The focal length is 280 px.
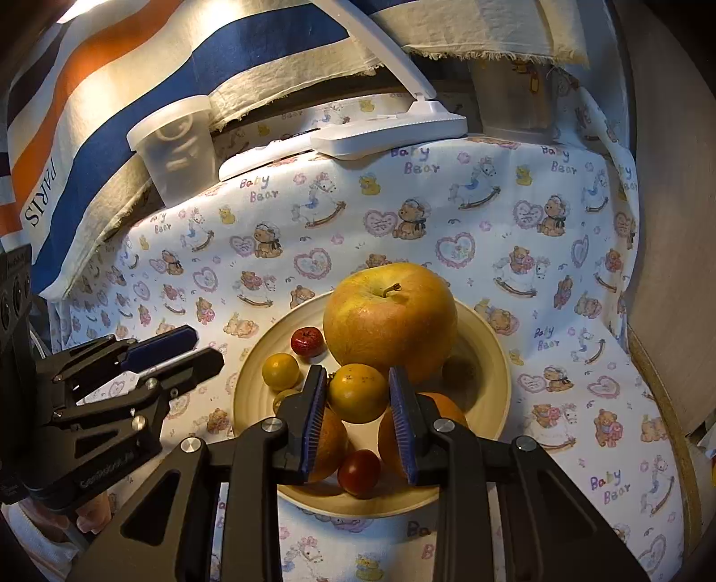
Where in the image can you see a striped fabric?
(134,80)

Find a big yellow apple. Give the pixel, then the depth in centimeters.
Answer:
(389, 317), 14.2 centimeters

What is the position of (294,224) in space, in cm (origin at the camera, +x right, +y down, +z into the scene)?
(-5.6, -6.8, 22.9)

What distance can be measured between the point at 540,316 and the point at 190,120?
393mm

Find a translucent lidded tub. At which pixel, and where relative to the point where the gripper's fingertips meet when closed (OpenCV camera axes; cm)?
(174, 143), offset (-18.6, -19.7, 6.7)

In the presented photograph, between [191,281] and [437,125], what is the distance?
30.3cm

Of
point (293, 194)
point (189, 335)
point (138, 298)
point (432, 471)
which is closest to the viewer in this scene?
point (432, 471)

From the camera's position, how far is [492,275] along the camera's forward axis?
22.5 centimetres

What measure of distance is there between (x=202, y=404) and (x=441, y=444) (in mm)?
221

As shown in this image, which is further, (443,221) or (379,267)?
(443,221)

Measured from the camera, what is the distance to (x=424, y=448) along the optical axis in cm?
6.8

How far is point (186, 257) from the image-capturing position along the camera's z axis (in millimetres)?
257

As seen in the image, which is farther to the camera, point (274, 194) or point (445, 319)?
point (274, 194)

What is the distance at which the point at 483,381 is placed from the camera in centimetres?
16.7

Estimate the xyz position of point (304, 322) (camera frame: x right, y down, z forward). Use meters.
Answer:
(-0.049, 0.019, 0.247)

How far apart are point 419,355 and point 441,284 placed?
4.5 cm

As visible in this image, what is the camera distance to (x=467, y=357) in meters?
0.186

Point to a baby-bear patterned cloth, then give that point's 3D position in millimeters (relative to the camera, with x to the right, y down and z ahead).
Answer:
(492, 215), at (114, -74, 207)

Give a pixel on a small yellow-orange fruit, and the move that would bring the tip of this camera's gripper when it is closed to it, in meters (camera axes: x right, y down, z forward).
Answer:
(358, 393), offset (-0.001, 0.000, -0.023)

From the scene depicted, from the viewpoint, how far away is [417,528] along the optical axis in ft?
0.367

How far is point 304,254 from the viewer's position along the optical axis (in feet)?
0.817

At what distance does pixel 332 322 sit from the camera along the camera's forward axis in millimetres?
161

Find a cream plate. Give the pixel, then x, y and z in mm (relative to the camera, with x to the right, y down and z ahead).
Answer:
(487,353), at (91, 37, 176)
